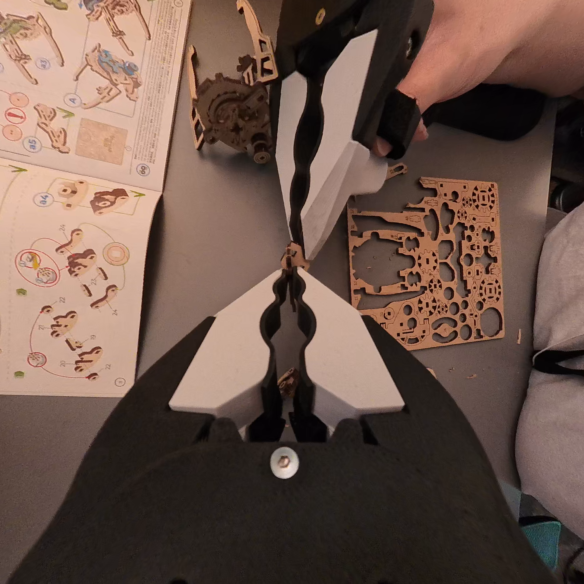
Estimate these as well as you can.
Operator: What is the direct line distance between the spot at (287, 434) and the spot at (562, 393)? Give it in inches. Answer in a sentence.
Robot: The spot at (562, 393) lies at a distance from the spot at (287, 434) of about 10.1 inches.
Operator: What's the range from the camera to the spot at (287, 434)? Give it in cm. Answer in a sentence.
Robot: From where the picture was taken, the spot at (287, 434) is about 20.3 centimeters away.
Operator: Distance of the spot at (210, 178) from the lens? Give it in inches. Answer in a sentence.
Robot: The range from the camera to the spot at (210, 178) is 7.5 inches.
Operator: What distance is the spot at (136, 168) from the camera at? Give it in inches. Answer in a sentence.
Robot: The distance between the lens and the spot at (136, 168) is 6.9 inches.
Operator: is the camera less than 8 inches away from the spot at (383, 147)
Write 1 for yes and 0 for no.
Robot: 1
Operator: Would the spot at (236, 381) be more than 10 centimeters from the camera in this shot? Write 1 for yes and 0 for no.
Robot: 0
